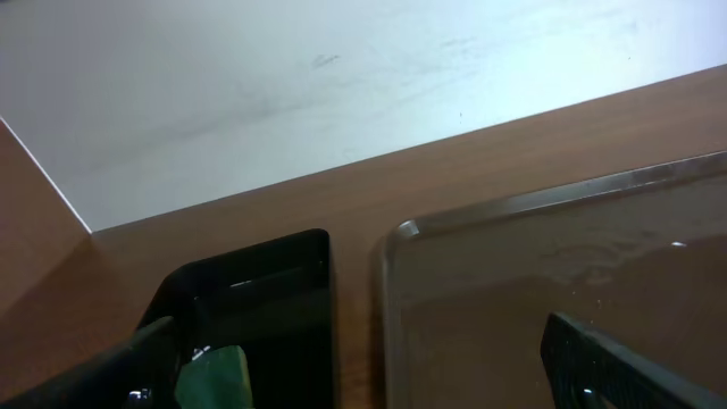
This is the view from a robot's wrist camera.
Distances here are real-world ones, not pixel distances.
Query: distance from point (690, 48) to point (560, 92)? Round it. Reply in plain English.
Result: It comes to 8 inches.
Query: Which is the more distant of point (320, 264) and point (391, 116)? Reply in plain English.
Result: Point (391, 116) is further.
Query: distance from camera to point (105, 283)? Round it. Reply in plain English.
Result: That's 20 inches.
